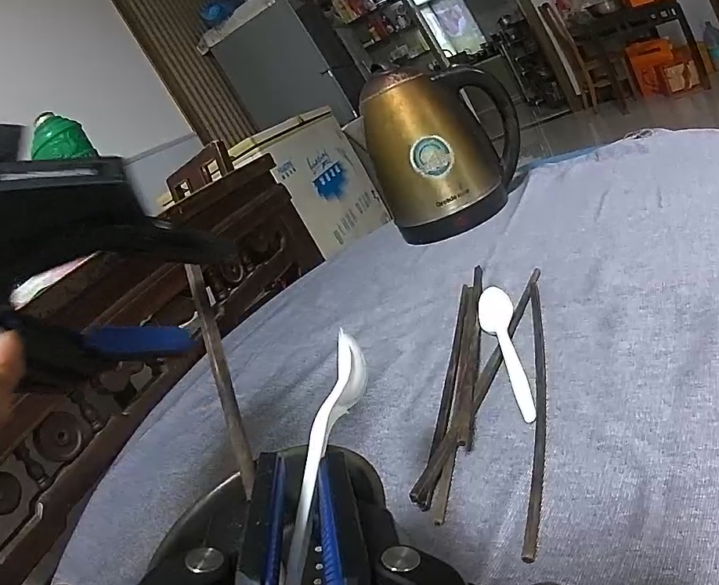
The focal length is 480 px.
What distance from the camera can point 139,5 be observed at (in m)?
2.358

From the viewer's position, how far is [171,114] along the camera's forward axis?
7.675ft

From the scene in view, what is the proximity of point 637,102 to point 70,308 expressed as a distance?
4125mm

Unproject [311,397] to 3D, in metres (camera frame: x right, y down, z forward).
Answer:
(-0.040, 0.088, 0.394)

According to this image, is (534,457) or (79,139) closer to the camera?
(534,457)

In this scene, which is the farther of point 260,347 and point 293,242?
point 293,242

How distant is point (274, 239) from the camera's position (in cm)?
93.1

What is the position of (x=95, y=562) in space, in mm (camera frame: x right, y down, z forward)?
(-207, 215, 298)

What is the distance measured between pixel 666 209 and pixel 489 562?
13.96 inches

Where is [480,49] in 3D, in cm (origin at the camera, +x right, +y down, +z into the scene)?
(125.4, -241.2, 426.3)

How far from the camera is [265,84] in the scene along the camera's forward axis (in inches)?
111.25

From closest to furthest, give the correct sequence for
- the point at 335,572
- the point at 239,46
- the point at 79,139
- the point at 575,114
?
1. the point at 335,572
2. the point at 79,139
3. the point at 239,46
4. the point at 575,114

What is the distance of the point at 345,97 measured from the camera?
2.755 meters

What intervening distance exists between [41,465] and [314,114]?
2.210m

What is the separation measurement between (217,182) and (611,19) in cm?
365.7

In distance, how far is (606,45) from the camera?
325.1 cm

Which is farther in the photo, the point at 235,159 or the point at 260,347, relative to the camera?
the point at 235,159

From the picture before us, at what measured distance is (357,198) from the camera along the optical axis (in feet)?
8.052

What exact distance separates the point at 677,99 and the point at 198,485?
3.940 meters

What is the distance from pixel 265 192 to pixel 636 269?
0.758m

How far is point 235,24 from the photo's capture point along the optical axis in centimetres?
266.6

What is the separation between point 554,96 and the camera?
4205 millimetres

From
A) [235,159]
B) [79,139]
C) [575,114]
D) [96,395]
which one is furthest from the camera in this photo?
[575,114]
